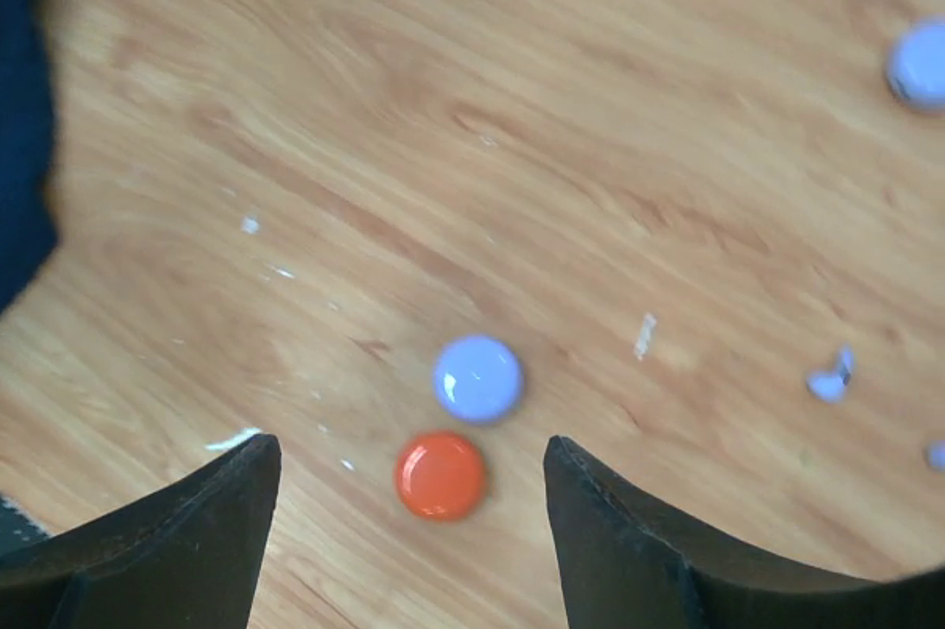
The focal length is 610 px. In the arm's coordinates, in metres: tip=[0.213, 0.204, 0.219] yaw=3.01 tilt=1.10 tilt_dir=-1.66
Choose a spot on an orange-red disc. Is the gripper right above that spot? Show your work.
Orange-red disc: pixel (439, 475)
Going straight down, the gripper lands at: (456, 487)
Error right in the image ≈ -0.009 m
Error up in the image ≈ 0.007 m
Image right, in the arm's axes = (cos(yaw), sin(yaw)) = (cos(3.01), sin(3.01)) = (-0.991, 0.131)
Image up, in the arm's axes = (-sin(yaw), cos(yaw)) = (-0.131, -0.991)
Move = error right × image right + error up × image up = -0.009 × (-0.991, 0.131) + 0.007 × (-0.131, -0.991) = (0.008, -0.008) m
Target = tip + move = (0.213, 0.204) + (0.008, -0.008) = (0.221, 0.196) m
Distance to move = √(0.008² + (-0.008)²) = 0.011 m
Lined up (within 0.02 m)? 0.011 < 0.02, so yes
